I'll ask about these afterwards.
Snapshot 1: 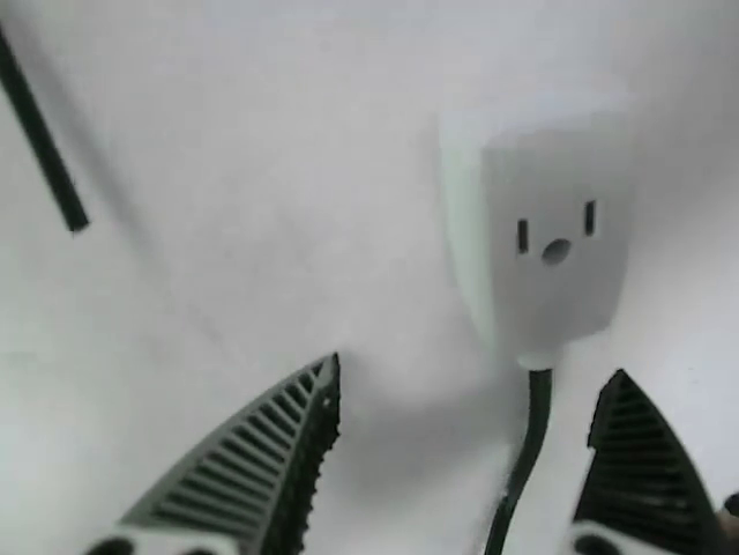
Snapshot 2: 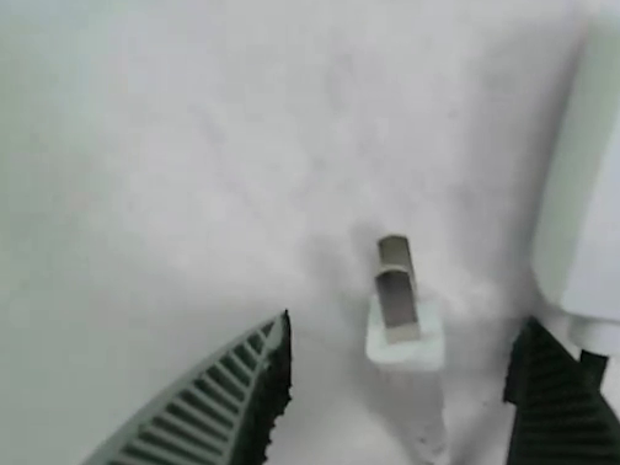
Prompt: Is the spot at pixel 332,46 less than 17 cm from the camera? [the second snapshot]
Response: Yes.

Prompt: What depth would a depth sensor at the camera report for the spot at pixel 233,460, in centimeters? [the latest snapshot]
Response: 9.0 cm.

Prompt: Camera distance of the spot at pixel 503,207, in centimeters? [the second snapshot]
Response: 10.5 cm.

